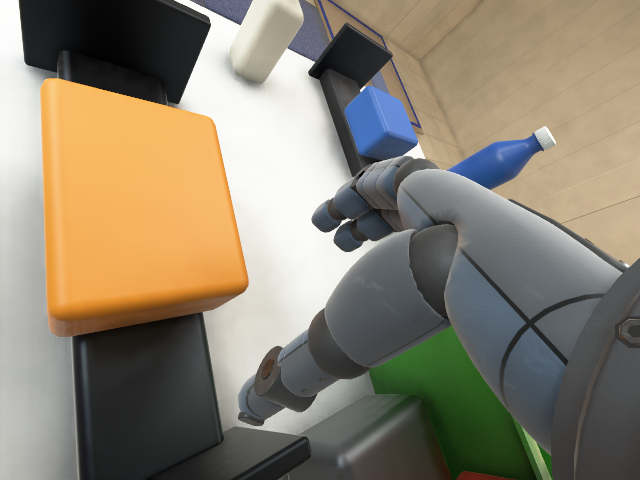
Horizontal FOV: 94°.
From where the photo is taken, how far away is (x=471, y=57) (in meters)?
3.598

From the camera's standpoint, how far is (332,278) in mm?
370

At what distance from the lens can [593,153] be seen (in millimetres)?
2817

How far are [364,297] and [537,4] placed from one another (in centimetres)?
449.9

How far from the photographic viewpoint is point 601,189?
9.131 feet

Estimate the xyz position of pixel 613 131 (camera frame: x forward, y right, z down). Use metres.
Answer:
(2.714, 2.660, -0.983)

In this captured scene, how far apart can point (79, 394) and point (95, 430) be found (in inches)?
0.88

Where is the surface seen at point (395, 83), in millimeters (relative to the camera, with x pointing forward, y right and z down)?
(3139, 791, -1641)

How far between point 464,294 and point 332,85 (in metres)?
0.520

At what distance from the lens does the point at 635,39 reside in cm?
259.8

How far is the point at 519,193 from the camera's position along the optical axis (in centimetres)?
326.9

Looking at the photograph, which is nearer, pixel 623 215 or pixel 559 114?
pixel 623 215

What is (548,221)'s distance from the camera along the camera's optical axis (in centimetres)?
6.9

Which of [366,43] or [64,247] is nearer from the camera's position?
[64,247]

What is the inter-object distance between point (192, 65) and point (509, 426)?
1.374ft

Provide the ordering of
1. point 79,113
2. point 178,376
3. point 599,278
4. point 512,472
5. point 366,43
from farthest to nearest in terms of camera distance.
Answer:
point 366,43
point 512,472
point 178,376
point 79,113
point 599,278

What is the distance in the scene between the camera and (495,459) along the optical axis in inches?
9.73

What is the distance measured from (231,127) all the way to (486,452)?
41.4cm

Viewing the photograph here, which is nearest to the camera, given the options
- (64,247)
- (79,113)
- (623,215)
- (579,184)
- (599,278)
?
(599,278)

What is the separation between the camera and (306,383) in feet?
0.312

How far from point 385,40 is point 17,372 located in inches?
169.10

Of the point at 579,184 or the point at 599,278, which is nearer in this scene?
the point at 599,278

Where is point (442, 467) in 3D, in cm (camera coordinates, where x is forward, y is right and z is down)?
(25.5, 10.4, 19.3)
